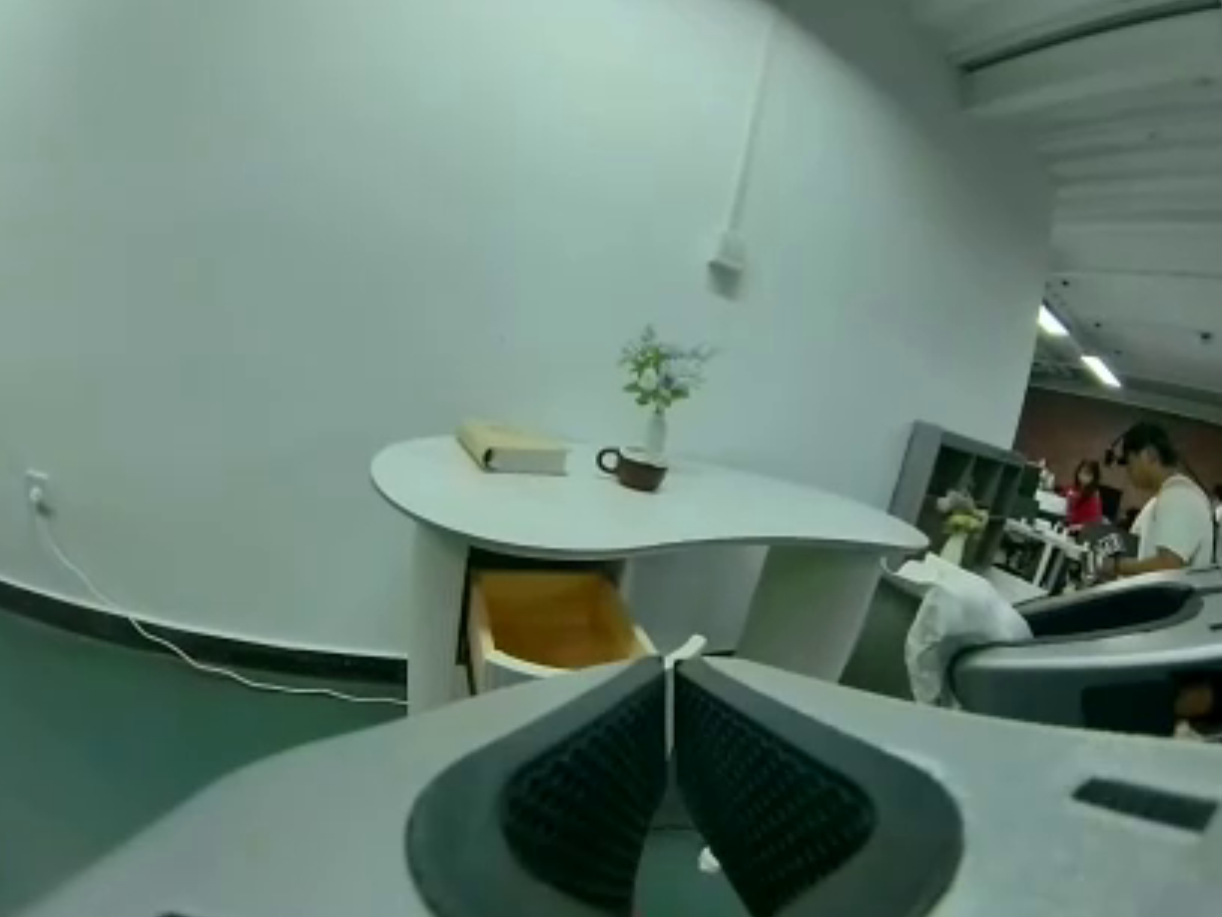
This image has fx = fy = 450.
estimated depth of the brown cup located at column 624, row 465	85 centimetres.
